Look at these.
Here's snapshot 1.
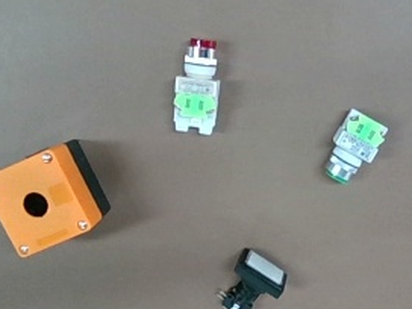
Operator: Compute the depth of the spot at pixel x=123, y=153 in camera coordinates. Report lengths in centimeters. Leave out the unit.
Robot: 56.6
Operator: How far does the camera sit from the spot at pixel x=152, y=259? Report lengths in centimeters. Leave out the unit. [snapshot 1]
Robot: 58.2
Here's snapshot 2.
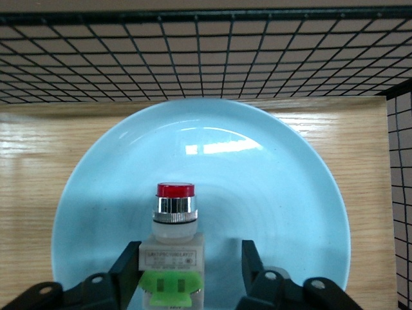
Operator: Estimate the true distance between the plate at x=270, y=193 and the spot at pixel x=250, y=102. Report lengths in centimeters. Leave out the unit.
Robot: 7.0
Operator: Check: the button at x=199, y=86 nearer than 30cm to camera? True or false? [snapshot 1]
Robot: False.
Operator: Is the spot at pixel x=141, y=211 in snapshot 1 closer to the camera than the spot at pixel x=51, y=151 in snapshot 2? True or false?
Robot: False.
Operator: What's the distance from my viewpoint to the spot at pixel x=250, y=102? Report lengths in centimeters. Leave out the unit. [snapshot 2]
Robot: 19.0
